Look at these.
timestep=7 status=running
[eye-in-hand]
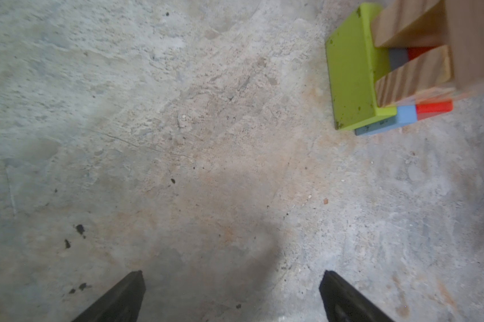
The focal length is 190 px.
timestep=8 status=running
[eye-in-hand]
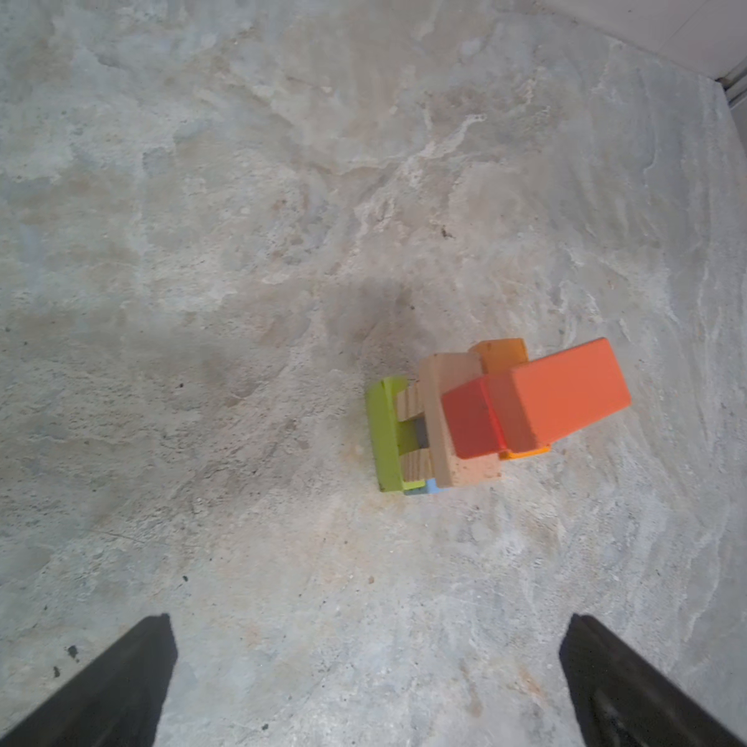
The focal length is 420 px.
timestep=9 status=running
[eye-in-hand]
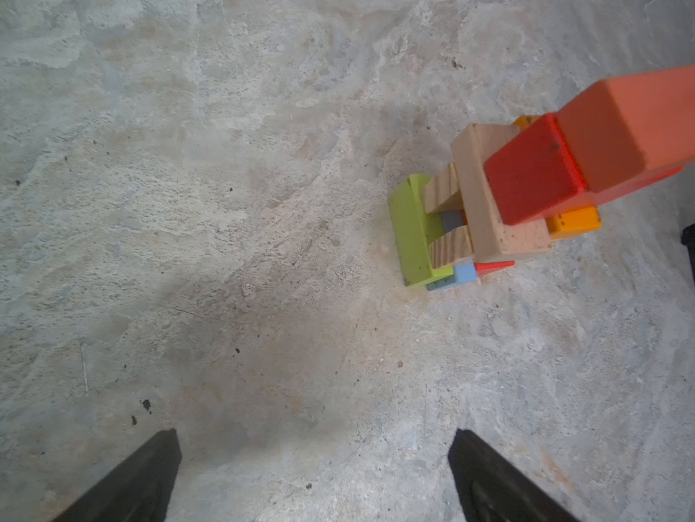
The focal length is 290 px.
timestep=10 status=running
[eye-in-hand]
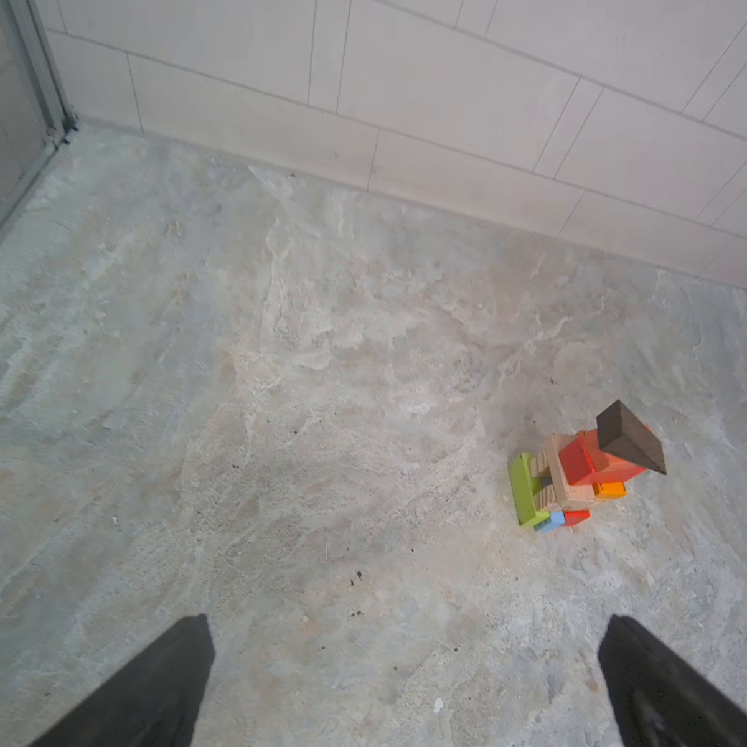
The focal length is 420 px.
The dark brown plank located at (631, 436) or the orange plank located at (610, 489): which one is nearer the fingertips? The dark brown plank
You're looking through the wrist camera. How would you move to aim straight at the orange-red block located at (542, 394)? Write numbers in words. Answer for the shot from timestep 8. Seven centimetres to the right, then two centimetres up
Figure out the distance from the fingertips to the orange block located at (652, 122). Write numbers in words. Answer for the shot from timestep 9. Fourteen centimetres
